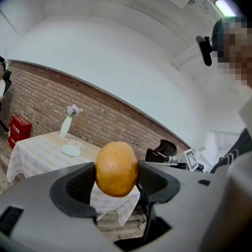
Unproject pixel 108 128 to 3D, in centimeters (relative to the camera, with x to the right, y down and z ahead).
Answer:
(-25.4, 3.9, 103.0)

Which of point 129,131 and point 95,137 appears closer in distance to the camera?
point 95,137

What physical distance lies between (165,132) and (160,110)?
1.623ft

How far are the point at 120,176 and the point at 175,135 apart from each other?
5.312 ft

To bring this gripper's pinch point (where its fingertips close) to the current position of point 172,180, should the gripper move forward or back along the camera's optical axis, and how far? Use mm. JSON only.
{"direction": "back", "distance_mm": 53}

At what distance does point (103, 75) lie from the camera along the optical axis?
2.705 feet

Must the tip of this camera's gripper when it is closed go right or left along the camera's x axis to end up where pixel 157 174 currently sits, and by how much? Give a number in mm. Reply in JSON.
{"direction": "right", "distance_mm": 42}

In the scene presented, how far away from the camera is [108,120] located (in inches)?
40.47

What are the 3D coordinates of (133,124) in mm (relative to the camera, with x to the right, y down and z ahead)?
(111, -27, 1151)

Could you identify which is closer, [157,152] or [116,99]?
[157,152]

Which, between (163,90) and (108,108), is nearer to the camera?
(108,108)

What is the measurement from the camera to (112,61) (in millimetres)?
843

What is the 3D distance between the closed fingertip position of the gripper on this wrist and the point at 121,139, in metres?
1.008

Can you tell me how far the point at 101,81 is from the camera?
82.7 centimetres

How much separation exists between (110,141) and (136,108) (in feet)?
1.957

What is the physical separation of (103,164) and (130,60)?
1.346 m

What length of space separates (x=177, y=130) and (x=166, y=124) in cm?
37.2

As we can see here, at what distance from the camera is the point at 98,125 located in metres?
0.983

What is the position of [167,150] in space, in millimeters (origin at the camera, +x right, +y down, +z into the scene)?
(515, 306, 856)

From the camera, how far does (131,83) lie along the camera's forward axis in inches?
37.64

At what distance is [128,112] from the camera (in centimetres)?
111.2

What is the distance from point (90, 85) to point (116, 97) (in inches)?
16.90

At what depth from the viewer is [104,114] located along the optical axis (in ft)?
3.287

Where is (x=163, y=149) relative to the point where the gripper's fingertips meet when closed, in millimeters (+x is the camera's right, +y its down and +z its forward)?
(477, 238, 770)

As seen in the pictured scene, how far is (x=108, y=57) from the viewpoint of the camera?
2.684 feet
